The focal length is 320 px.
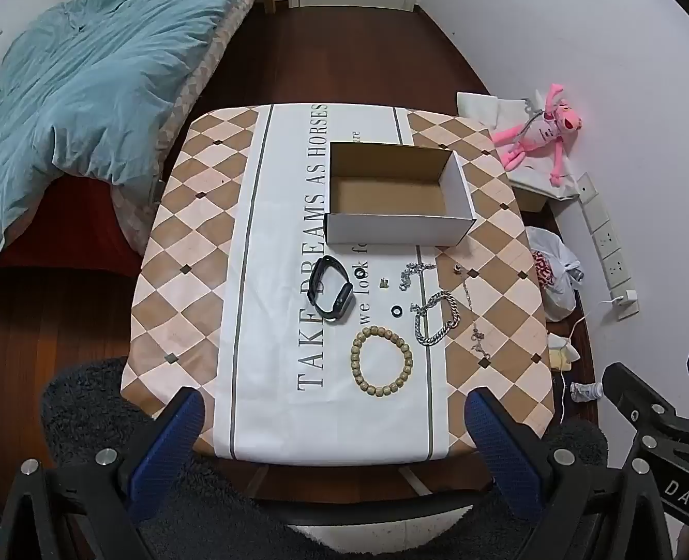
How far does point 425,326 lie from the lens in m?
0.376

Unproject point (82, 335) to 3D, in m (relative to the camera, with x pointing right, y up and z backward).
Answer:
(-0.834, -0.166, -0.746)

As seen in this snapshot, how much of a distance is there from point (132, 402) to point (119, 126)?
0.414 metres

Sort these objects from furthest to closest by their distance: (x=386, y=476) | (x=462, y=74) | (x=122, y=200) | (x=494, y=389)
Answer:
(x=462, y=74) > (x=386, y=476) > (x=122, y=200) > (x=494, y=389)

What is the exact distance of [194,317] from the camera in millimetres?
360

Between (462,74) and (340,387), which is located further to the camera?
(462,74)

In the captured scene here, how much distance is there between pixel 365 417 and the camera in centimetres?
33.0

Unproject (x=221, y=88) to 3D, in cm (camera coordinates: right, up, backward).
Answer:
(-56.5, 91.6, -121.9)

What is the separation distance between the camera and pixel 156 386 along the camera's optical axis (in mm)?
316

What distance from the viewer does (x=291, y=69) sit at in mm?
1292

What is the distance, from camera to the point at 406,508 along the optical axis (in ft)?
1.049

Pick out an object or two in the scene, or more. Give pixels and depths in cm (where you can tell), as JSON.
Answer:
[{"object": "blue duvet", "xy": [72, 101]}, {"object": "open empty cardboard box", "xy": [398, 194], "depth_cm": 44.6}, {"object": "dark fleecy sleeve", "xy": [279, 541], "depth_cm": 23.6}, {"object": "black smartwatch", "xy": [331, 290], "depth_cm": 38.6}, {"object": "wooden bead bracelet", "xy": [380, 362]}, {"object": "thick silver chain bracelet", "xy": [436, 318]}]

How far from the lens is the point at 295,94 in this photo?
1.204 meters

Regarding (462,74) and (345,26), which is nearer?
(462,74)

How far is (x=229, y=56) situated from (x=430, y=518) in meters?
2.010

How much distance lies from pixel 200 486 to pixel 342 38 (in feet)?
6.734

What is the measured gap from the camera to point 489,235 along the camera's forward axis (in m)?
0.434

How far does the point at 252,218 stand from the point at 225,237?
0.045 meters
